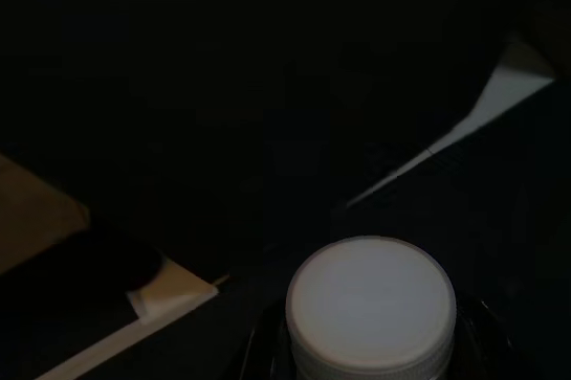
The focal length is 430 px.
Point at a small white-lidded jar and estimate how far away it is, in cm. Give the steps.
Location: (370, 304)
Endpoints: (295, 357), (450, 356)
Size in the image = sqrt((450 - 295)**2 + (357 - 356)**2) = 155 px
Actual size ~ 3.0 cm
Depth = focal length * actual size / size in the image = 430 * 3.0 / 155 = 8.3 cm
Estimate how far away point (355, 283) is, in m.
0.089
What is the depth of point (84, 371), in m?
0.610
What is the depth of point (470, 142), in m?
0.685
